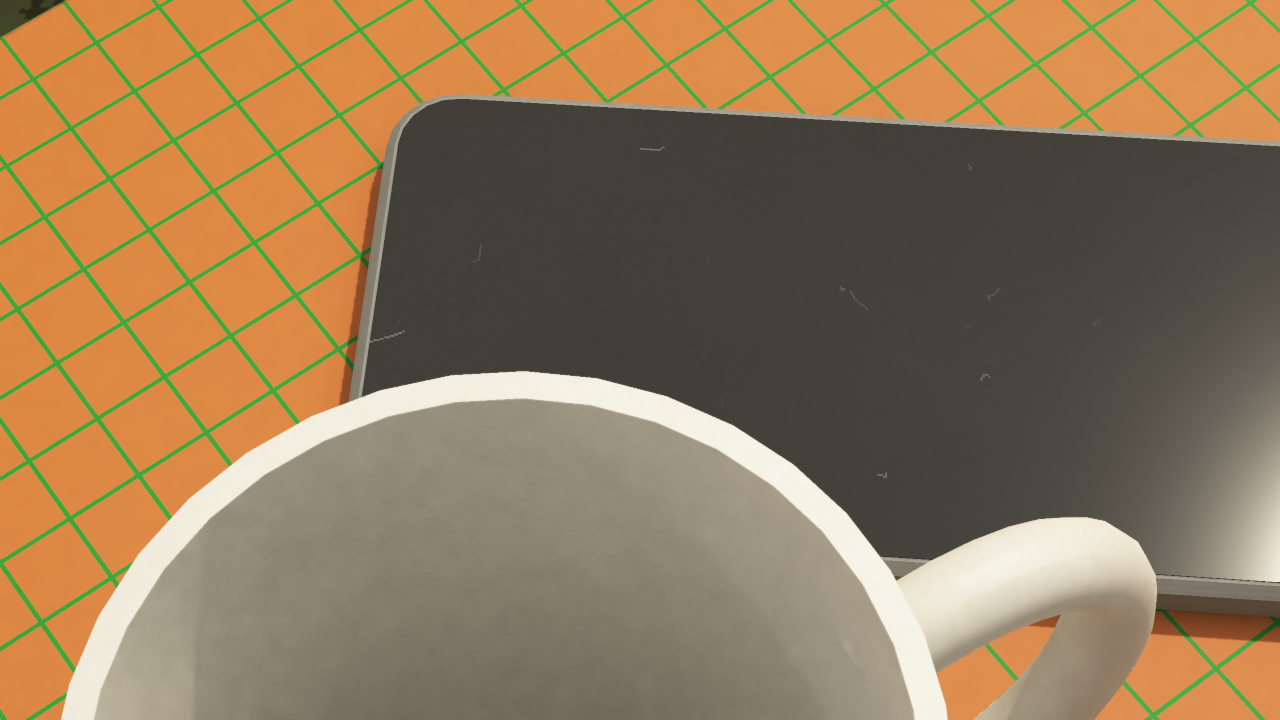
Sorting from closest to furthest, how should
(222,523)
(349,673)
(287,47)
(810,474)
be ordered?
(222,523) < (349,673) < (810,474) < (287,47)

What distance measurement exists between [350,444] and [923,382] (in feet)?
0.41

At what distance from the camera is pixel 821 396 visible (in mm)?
375

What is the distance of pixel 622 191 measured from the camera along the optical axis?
0.39 metres

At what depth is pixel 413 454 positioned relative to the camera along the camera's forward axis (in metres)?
0.28

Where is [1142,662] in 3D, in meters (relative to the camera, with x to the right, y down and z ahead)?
(0.067, 0.040, 0.365)

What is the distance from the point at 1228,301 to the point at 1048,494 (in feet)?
0.13

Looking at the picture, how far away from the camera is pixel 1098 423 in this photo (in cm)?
37.3

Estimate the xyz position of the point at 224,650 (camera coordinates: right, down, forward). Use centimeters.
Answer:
(-4.3, 3.0, 28.4)

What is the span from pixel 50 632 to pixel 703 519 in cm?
12.5

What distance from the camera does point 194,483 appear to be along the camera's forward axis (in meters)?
0.38

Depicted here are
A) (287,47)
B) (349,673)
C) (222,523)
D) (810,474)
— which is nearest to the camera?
(222,523)

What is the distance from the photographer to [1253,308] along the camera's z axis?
381 millimetres

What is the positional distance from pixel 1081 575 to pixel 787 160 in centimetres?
12.9

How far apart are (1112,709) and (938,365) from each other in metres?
0.05

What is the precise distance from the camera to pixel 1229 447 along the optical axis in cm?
37.1

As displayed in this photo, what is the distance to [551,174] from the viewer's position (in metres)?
0.39

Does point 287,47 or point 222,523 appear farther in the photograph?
point 287,47

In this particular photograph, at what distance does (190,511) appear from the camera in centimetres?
26.3

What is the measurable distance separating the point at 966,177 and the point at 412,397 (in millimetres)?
144

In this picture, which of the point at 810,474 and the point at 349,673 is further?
the point at 810,474

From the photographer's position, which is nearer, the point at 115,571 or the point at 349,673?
the point at 349,673

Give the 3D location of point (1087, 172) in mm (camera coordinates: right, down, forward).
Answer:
(64, -27, 392)
